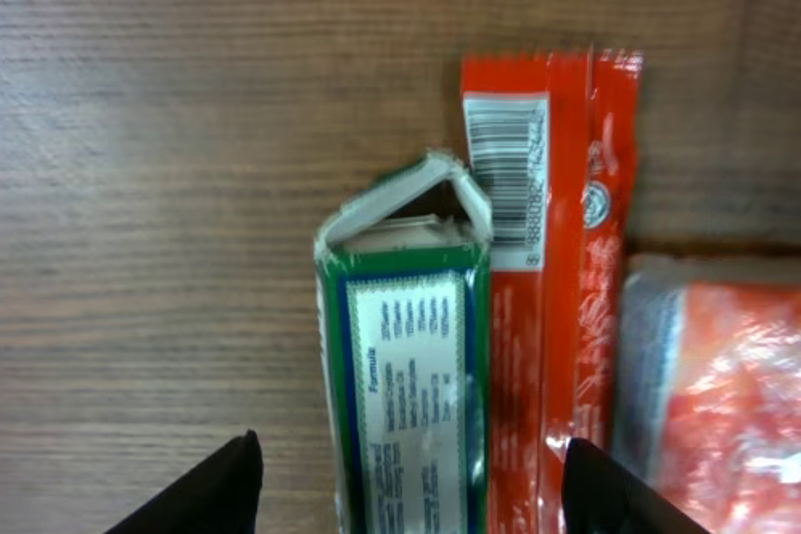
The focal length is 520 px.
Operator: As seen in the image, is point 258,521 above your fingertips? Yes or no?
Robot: No
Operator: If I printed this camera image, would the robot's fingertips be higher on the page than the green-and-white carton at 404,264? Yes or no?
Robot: No
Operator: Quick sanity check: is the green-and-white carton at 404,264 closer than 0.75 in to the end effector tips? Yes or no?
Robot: No
